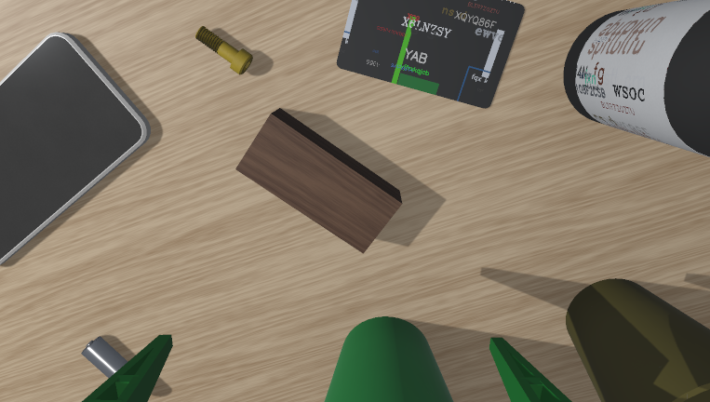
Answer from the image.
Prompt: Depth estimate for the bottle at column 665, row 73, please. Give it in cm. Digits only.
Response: 15.6

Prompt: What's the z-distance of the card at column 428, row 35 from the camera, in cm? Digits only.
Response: 23.4

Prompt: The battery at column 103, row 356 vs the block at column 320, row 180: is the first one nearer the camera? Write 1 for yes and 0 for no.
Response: 0

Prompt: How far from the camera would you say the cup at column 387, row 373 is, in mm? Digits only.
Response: 225

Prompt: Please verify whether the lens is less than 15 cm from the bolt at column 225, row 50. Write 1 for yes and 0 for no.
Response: 0

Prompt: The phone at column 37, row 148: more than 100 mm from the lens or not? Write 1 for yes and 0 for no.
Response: 1

